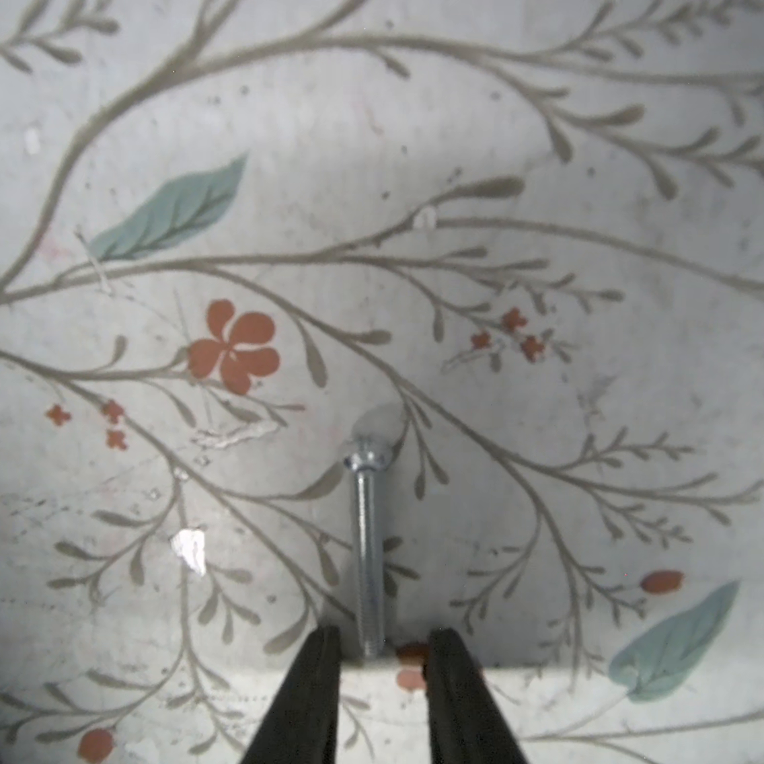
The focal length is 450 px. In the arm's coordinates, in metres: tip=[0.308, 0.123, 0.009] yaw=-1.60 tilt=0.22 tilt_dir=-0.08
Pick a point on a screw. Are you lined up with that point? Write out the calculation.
Screw: at (369, 461)
Where the gripper would land: (393, 646)
Error right in the picture ≈ -0.005 m
Error up in the picture ≈ 0.040 m
Picture right, in the arm's axes = (cos(yaw), sin(yaw)) = (cos(-1.60), sin(-1.60)) = (-0.029, -1.000)
Picture up, in the arm's axes = (-sin(yaw), cos(yaw)) = (1.000, -0.029)
Move = error right × picture right + error up × picture up = -0.005 × (-0.029, -1.000) + 0.040 × (1.000, -0.029) = (0.040, 0.004) m
New position = tip + move = (0.308, 0.123) + (0.040, 0.004) = (0.348, 0.127) m
Distance to move = √(0.040² + 0.004²) = 0.040 m
Lined up (within 0.02 m)? 0.040 ≥ 0.02, so no
